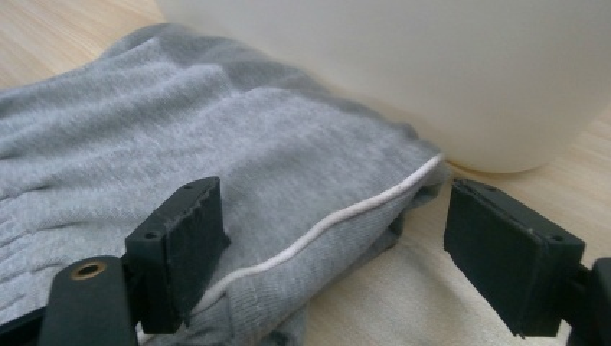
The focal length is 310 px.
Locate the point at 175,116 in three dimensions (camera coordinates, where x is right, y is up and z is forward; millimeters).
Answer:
(-72, 31, 173)

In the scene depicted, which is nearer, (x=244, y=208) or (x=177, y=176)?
(x=244, y=208)

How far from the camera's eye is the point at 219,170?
0.14 metres

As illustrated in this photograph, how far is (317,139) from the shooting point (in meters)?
0.14

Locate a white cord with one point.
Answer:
(322,228)

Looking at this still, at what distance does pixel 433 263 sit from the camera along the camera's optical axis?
118 mm

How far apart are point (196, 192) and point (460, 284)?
0.316 ft

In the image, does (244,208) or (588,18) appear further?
(244,208)

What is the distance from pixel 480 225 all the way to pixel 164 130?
15.5 centimetres

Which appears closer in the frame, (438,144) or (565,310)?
(565,310)

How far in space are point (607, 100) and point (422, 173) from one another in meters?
0.06

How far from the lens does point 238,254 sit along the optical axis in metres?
0.10

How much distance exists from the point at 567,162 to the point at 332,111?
4.08 inches

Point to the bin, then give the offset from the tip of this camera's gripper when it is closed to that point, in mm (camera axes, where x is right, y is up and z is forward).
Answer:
(433, 65), offset (35, 43, -7)

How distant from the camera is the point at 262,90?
0.17 metres

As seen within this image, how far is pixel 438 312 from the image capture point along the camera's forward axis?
10.8cm

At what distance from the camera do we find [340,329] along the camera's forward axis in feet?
0.36

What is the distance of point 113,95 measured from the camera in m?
0.18

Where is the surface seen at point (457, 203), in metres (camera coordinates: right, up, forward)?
(0.044, -0.009, 0.089)
